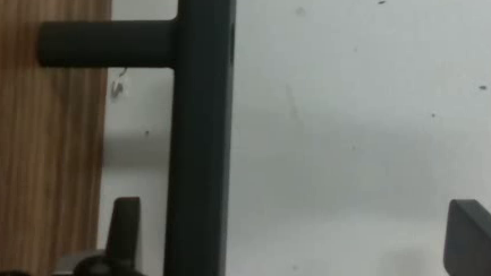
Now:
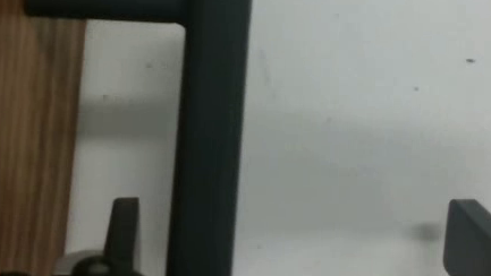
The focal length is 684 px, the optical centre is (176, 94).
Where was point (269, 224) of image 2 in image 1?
[300, 244]
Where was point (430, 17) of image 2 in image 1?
[440, 48]
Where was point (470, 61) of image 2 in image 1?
[482, 88]
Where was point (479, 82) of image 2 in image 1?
[489, 106]
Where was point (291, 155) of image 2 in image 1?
[318, 179]
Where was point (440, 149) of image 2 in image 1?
[456, 170]
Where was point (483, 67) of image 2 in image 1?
out of view
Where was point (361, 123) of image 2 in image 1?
[381, 148]
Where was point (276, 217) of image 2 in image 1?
[306, 237]
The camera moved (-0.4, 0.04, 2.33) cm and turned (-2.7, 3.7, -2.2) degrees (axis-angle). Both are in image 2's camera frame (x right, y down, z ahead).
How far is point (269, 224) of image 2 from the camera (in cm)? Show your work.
Match in image 1: (300, 244)
Lens distortion: small
Without the rotation = (300, 244) rotated by (2.7, -3.7, 2.2) degrees = (249, 213)
Disparity in x = 249 − 269 = -20 px
Pixels from centre = 249 − 176 = 73 px
Depth = (focal length × move right − pixels from centre × move ahead) / disparity = (684 × (-0.4) − 73 × 2.33) / (-20) = (-273.6 − 170.09) / (-20) = -443.69 / (-20) = 22.2 cm
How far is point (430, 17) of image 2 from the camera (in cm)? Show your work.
Match in image 1: (440, 48)
Lens distortion: small
Without the rotation = (440, 48) rotated by (2.7, -3.7, 2.2) degrees = (393, 26)
Disparity in x = 393 − 430 = -37 px
Pixels from centre = 393 − 176 = 217 px
Depth = (focal length × move right − pixels from centre × move ahead) / disparity = (684 × (-0.4) − 217 × 2.33) / (-37) = (-273.6 − 505.61) / (-37) = -779.21 / (-37) = 21.1 cm
